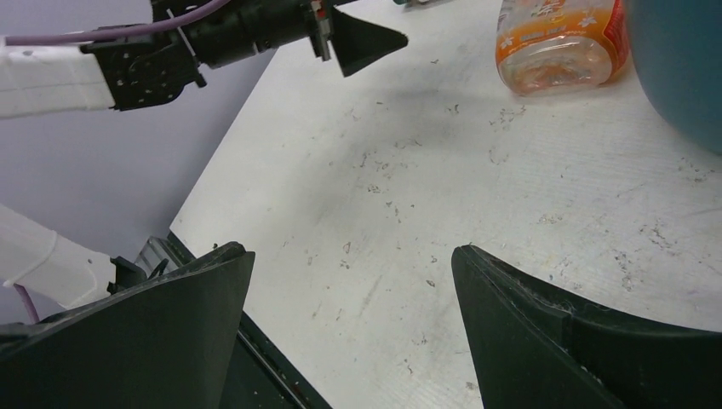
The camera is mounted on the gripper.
(1) Would the point at (240, 123) be more than 57 cm from the camera in this shot? Return a boolean.
Solution: True
(2) How distant is the point at (525, 254) from the point at (619, 199), in cm? Roughly is fine.
Solution: About 8 cm
(3) depth from camera for the point at (581, 60)
I need it in cm. Roughly is fine.
Solution: About 32 cm
